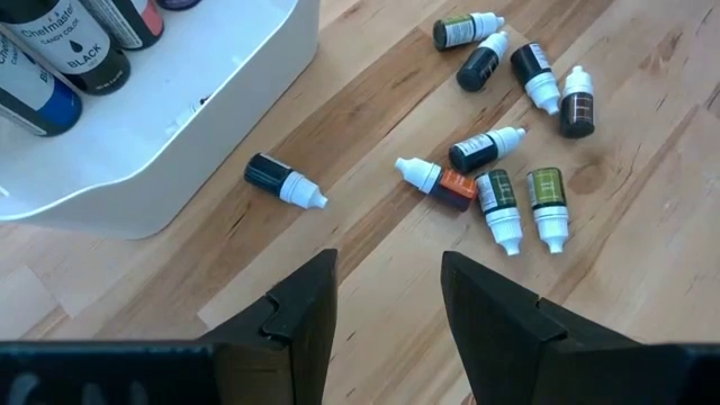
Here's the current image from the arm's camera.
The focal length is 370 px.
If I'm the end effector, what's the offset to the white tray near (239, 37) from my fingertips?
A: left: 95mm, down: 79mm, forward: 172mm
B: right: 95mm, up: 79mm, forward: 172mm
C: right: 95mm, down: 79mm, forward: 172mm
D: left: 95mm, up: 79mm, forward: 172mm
D
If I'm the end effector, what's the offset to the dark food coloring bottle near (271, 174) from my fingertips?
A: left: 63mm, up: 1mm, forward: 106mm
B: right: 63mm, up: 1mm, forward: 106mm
A
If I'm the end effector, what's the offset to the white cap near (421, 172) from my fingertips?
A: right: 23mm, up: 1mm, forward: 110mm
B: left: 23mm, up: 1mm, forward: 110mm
A
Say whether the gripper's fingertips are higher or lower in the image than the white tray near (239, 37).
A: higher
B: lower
B
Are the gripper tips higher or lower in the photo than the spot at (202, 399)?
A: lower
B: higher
B
